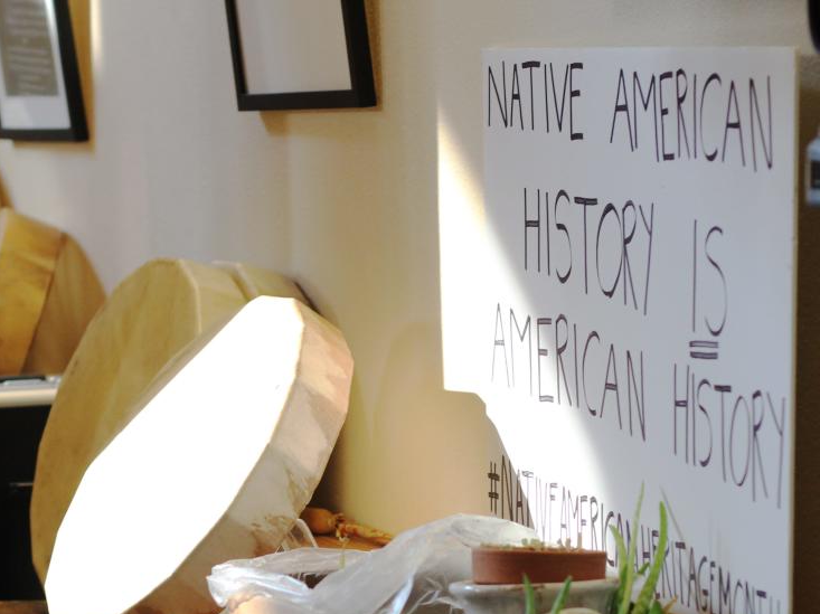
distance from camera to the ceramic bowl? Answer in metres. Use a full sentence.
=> In this image, the depth of the ceramic bowl is roughly 2.00 m.
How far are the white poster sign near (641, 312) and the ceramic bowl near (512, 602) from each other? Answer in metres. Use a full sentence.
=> distance from the white poster sign near (641, 312) to the ceramic bowl near (512, 602) is roughly 0.39 m
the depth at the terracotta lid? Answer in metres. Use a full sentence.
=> The terracotta lid is at a depth of 2.05 m.
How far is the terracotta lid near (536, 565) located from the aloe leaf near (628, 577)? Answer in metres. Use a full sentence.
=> The 3D distance between the terracotta lid near (536, 565) and the aloe leaf near (628, 577) comes to 0.08 m.
